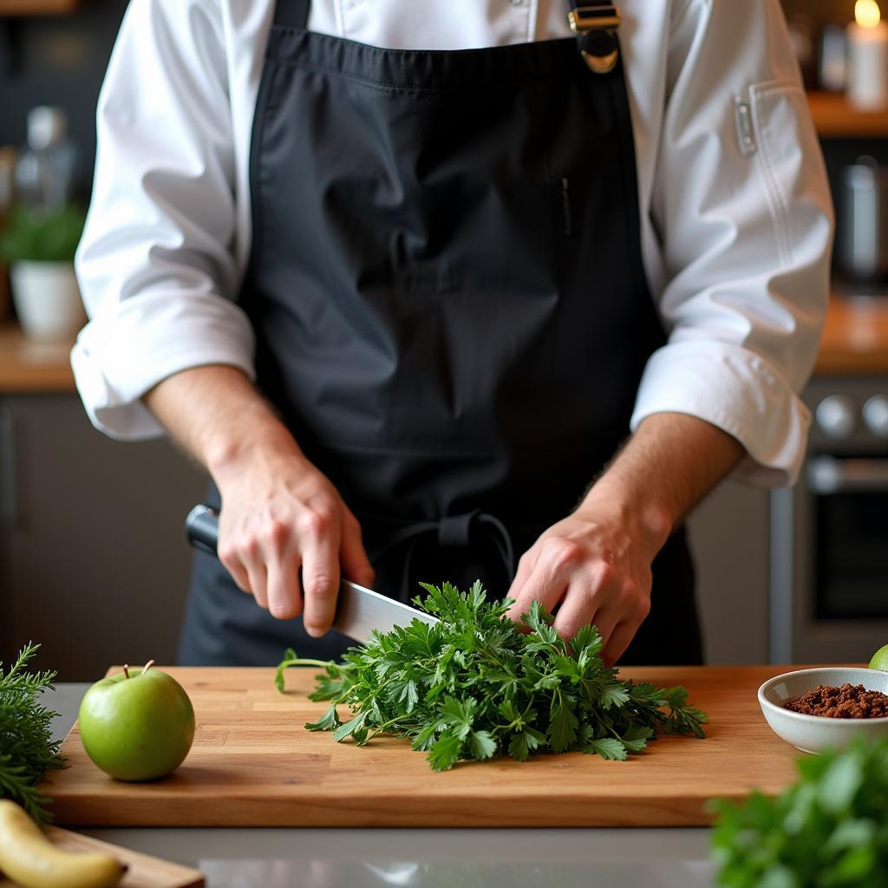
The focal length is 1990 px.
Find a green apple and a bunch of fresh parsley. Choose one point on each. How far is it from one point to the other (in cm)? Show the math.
Green apple: pixel (137, 724), depth: about 121.6 cm
Bunch of fresh parsley: pixel (492, 689), depth: about 126.5 cm
Difference across the image: about 21.8 cm
Depth difference = 126.5 - 121.6 = 4.9 cm
Distance = sqrt(difference across the image^2 + depth difference^2) = sqrt(21.8^2 + 4.9^2) = 22.3 cm
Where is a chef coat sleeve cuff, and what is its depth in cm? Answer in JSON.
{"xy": [153, 355], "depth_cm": 150.6}
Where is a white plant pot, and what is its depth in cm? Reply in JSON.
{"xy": [47, 300], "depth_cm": 246.3}
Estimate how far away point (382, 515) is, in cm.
154.5
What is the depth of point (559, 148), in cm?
152.5
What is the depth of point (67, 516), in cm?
231.4
